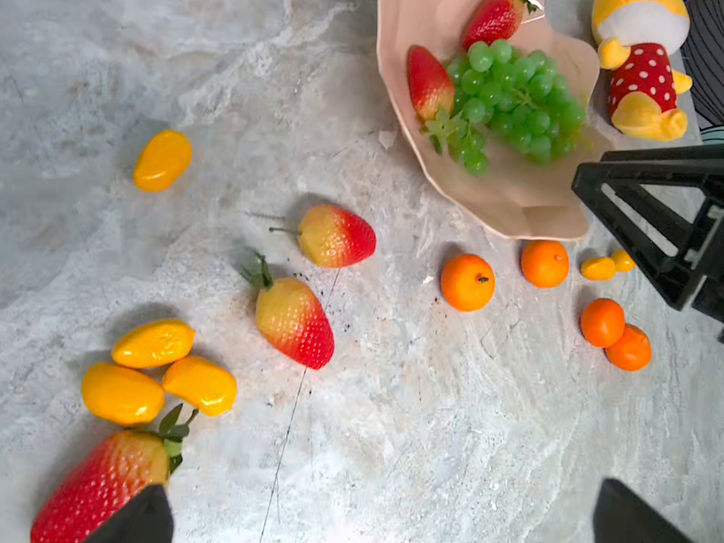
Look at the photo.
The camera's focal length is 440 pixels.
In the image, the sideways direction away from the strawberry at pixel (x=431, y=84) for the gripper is left.
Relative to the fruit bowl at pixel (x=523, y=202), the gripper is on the left.
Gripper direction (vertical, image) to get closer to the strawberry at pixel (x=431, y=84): up.
